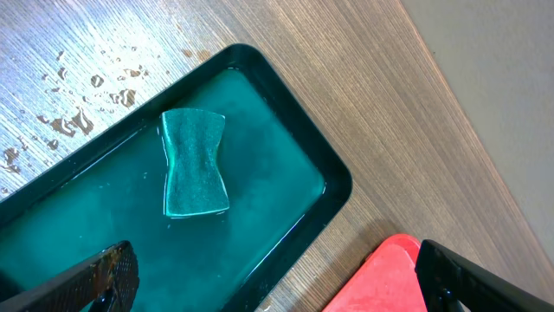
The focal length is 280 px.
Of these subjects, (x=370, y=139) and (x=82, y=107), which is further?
(x=370, y=139)

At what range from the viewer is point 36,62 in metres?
0.223

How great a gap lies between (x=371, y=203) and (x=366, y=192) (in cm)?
1.5

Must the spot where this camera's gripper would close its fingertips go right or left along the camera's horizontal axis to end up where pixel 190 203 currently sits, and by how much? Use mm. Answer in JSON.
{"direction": "left", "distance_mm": 70}

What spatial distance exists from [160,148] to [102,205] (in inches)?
2.58

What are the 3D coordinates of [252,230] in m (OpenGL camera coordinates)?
(-0.025, -0.073, -0.280)

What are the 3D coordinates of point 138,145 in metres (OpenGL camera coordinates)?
(-0.122, 0.010, -0.246)

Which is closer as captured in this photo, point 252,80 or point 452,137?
point 252,80

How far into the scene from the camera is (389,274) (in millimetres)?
346

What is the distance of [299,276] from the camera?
0.301 metres

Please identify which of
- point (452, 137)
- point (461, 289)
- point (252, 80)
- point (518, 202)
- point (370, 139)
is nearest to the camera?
point (461, 289)

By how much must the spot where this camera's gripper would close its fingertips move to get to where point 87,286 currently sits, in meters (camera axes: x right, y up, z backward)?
(-0.048, 0.000, 0.023)

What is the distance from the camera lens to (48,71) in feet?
0.741

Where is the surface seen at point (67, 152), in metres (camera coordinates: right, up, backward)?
(-0.170, 0.003, -0.225)

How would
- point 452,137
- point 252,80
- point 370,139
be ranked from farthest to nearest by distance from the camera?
point 452,137
point 370,139
point 252,80

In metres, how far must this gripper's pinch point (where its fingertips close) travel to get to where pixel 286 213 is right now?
0.204

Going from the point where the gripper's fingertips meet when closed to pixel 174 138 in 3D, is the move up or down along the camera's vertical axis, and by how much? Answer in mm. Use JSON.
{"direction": "up", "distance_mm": 49}

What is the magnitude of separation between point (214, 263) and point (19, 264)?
144mm

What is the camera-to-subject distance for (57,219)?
0.709ft

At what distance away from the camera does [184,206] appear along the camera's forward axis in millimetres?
229

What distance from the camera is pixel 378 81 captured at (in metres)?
0.377

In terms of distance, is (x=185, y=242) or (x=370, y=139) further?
(x=370, y=139)

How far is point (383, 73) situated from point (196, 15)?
0.251 meters

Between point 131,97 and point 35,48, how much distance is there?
0.077 meters

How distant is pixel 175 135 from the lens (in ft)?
0.770

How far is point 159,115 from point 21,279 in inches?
6.27

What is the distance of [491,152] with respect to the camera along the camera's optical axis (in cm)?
45.7
